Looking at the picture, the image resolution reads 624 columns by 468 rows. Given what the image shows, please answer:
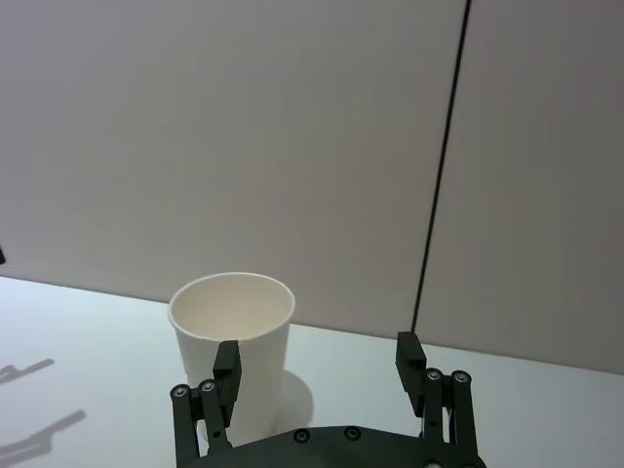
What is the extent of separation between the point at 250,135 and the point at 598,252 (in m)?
0.34

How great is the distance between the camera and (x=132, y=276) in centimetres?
47.3

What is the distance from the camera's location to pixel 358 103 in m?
0.34

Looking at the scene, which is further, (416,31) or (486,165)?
(486,165)

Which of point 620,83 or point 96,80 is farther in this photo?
point 96,80

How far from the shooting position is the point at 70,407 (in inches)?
13.66

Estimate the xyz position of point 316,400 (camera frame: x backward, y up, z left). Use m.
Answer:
(-0.346, -0.150, -0.006)

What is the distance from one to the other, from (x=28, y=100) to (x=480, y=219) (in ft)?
1.57

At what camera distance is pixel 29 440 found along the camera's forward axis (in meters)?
0.32

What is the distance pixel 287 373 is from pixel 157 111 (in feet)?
0.95

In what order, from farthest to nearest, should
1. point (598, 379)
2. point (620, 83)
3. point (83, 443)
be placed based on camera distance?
point (598, 379) → point (83, 443) → point (620, 83)

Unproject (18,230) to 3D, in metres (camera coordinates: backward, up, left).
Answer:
(-0.477, 0.005, 0.365)

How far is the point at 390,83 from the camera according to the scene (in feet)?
1.07

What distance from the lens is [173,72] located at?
0.36m

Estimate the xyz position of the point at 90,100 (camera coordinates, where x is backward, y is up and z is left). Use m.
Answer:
(-0.391, 0.137, 0.225)

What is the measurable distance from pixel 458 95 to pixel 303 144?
14.1 centimetres

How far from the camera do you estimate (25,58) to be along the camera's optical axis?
0.39 m

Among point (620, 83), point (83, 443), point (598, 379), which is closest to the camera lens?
point (620, 83)

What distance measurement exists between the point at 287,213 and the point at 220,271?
0.11 metres

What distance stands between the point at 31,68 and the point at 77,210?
15.3cm

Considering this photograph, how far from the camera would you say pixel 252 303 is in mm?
318

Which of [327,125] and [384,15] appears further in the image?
[327,125]

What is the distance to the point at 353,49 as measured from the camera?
0.32m
